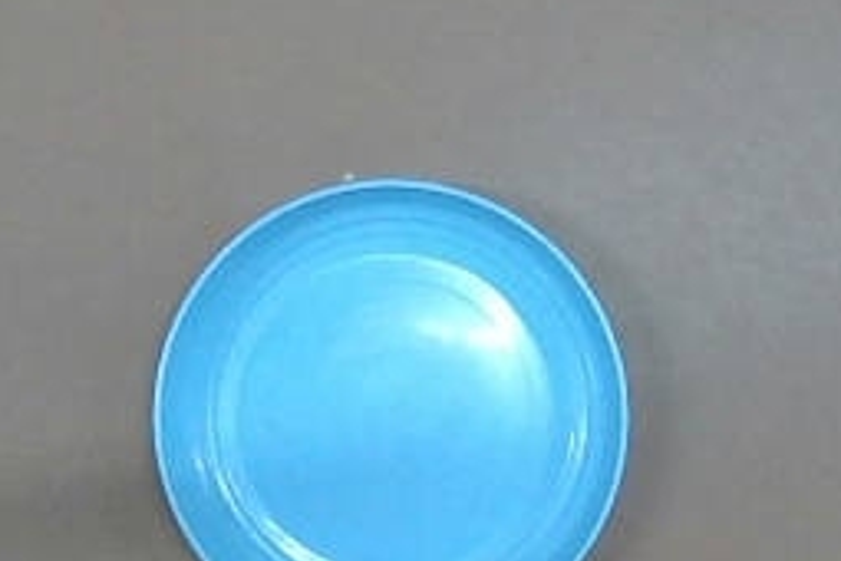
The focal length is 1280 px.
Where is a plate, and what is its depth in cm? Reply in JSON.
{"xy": [387, 371], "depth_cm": 54.6}
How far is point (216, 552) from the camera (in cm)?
53.7
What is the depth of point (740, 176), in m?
0.55
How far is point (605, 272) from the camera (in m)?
0.55
